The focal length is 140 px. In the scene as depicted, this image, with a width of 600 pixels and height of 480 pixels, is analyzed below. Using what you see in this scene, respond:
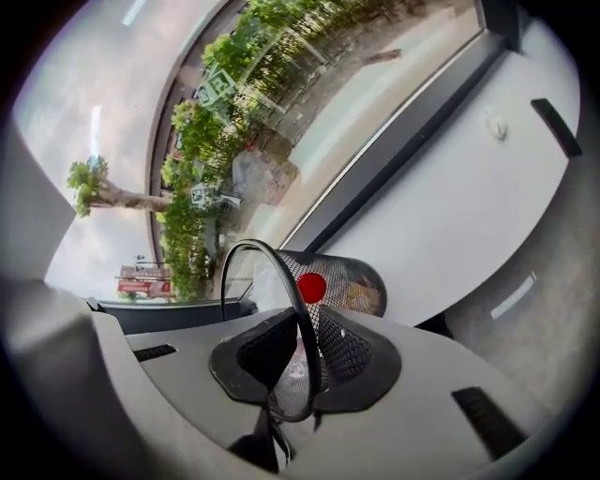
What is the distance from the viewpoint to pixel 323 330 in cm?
9.3

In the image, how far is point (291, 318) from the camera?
0.094 m

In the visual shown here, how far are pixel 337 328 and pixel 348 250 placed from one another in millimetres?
291

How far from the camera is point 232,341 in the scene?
0.188 feet

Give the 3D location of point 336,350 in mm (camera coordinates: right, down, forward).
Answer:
(21, 72, 78)

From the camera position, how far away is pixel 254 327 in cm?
7.3

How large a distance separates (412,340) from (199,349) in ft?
0.331

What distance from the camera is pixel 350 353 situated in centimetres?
6.5

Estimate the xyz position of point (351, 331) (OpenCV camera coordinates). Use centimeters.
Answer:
(2.6, 5.1, 6.8)

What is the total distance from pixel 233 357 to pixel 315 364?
70 mm

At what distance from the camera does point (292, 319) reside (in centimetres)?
9.5

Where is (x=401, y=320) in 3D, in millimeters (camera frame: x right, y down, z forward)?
(202, 167, 237)

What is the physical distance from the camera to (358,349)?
0.060 meters

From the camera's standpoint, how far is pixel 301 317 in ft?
0.320

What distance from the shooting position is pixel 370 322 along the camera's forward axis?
75 millimetres

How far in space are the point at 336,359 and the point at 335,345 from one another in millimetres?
11
